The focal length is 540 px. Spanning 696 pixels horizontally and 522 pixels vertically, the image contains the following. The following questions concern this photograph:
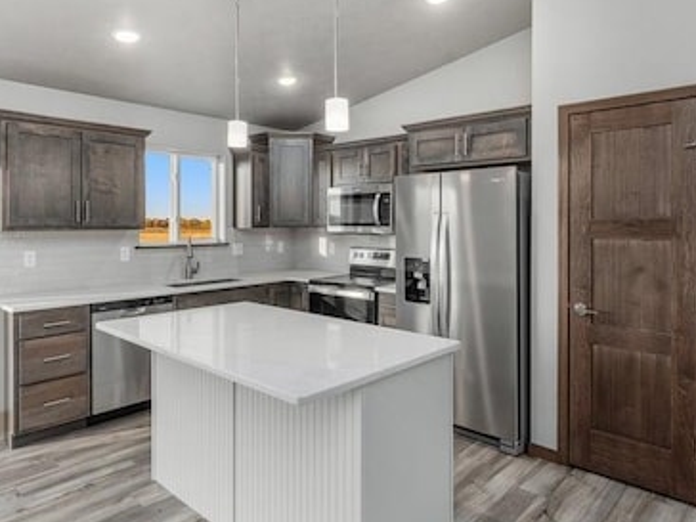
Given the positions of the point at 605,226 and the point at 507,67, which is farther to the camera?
the point at 507,67

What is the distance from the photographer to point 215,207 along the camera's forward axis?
5143 mm

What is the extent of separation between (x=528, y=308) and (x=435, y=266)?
65cm

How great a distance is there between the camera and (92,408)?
3.73 m

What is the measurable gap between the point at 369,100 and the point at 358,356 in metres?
3.51

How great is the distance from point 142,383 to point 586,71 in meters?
3.62

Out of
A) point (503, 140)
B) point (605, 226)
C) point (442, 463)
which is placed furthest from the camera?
point (503, 140)

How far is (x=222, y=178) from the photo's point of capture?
5129 mm

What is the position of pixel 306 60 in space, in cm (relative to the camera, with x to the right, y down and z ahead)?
(-32, -155, 401)

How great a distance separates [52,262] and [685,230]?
13.4 ft

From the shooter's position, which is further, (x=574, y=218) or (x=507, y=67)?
(x=507, y=67)

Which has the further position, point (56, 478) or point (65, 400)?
point (65, 400)

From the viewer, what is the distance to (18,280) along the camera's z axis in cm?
380

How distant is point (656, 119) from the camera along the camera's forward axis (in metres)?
2.77

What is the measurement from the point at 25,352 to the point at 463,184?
118 inches

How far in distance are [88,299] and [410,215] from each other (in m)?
2.29

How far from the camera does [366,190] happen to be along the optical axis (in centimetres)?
466

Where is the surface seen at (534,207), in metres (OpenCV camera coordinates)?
(1.13, -0.34, 3.28)

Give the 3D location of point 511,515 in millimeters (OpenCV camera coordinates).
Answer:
(787, 1218, 2709)

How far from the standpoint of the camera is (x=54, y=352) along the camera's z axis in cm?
351

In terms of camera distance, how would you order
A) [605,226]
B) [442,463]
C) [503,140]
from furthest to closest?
[503,140], [605,226], [442,463]

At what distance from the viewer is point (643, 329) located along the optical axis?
2905 mm

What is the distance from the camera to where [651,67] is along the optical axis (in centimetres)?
279
